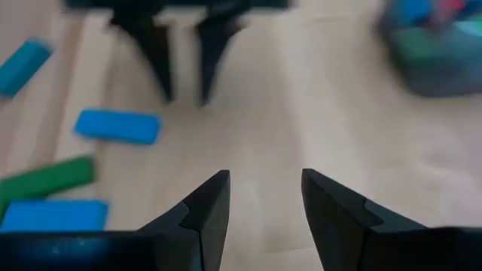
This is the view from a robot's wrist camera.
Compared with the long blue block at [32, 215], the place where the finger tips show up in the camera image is higher.
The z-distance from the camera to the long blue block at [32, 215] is 19.5 cm.
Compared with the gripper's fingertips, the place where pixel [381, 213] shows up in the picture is lower.
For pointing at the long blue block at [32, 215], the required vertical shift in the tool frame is down.
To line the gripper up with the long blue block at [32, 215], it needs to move 17.9 cm to the left.
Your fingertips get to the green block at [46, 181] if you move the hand 17.7 cm to the left, 5.2 cm down and 8.3 cm forward.
